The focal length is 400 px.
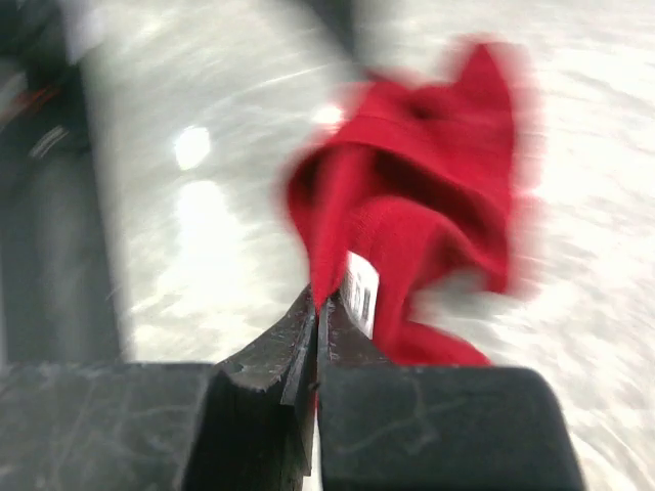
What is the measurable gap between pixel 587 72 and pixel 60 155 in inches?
23.67

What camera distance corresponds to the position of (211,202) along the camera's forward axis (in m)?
0.428

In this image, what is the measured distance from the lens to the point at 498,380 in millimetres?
33

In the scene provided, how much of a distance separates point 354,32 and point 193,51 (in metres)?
0.184

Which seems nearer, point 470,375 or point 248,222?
point 470,375

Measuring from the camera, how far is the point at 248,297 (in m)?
0.416

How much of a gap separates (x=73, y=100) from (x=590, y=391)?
634 mm

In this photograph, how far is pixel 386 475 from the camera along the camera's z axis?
2.9cm

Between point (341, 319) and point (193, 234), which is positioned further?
point (193, 234)

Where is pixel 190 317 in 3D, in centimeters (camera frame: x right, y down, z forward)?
(-14.8, 7.6, 41.1)

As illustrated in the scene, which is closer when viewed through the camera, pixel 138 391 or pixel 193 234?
pixel 138 391

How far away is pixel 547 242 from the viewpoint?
438 millimetres

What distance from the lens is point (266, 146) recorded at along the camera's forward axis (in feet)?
1.440

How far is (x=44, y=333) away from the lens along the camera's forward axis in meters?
0.397

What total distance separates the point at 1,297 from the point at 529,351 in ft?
1.786

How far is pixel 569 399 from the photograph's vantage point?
1.366ft

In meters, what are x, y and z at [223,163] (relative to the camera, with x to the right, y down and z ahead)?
(-0.121, -0.087, 0.434)
